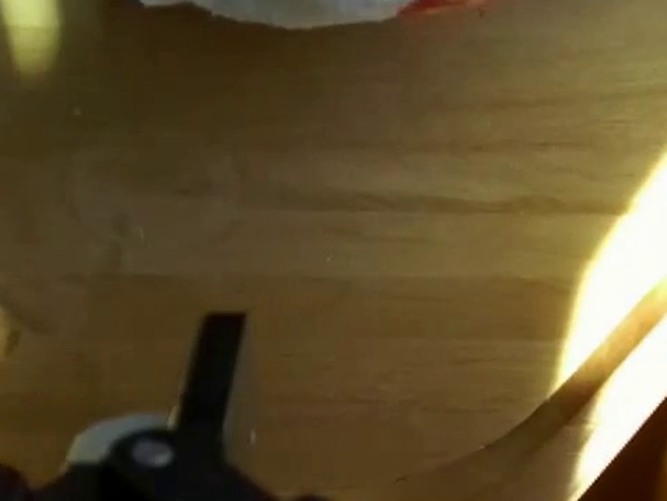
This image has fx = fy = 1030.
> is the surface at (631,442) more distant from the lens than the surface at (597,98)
yes
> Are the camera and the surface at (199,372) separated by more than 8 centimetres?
yes
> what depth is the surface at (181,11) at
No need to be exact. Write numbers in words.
thirty centimetres
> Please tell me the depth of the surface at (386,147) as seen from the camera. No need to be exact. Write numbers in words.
thirty-four centimetres
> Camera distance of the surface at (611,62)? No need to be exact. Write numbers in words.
thirty-two centimetres
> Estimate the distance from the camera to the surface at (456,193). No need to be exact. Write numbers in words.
thirty-five centimetres
